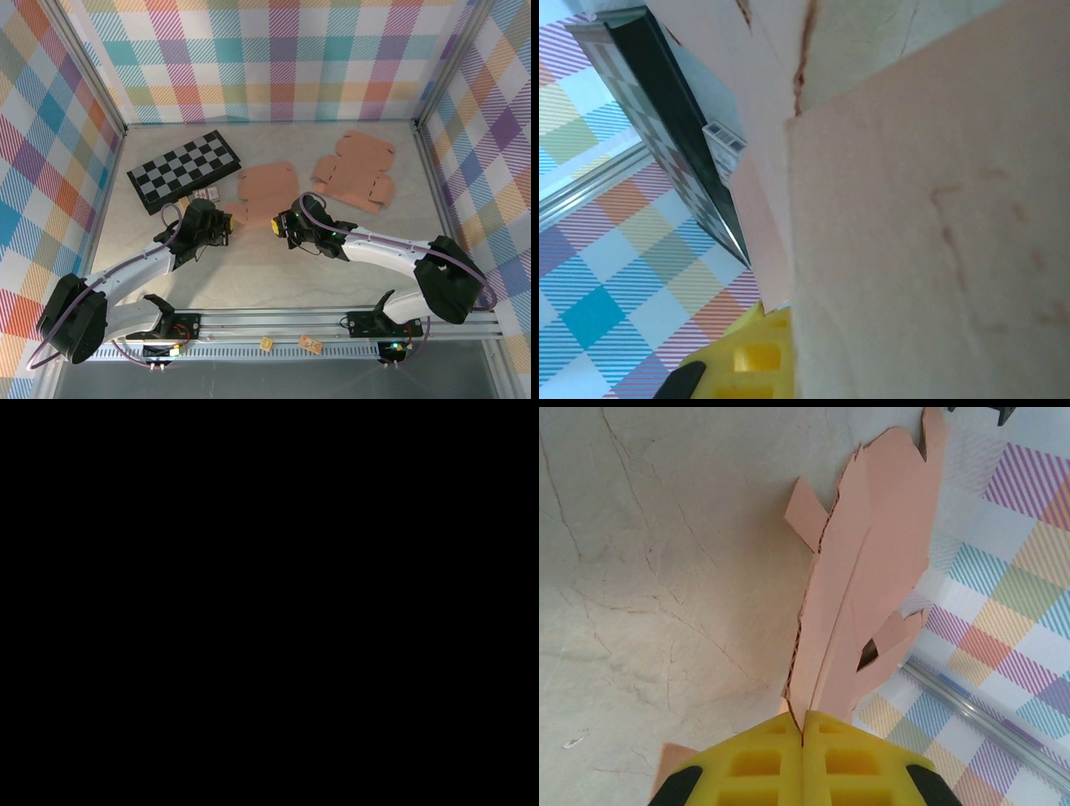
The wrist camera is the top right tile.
1. Taking depth into account, what's the distance between the point at (619, 137) and the point at (636, 204)? A rough figure will do.
151 millimetres
2. Roughly how far is the point at (578, 186) from the point at (615, 132) in the actual scene? A rough figure will do.
146 millimetres
3. In this picture, how far from the camera is the point at (610, 236)? A rough figure will do.
699 millimetres
4. Please estimate how far the point at (610, 236) lies from the point at (582, 36). A rough figure will do.
458 millimetres
5. Can you tell how far the point at (578, 186) is from the camera? A rough figure will do.
708 millimetres
6. Find the distance between the point at (636, 204) and the camera. A rough figure will do.
737 millimetres
7. distance camera the point at (615, 132)
A rough figure will do.
692 millimetres
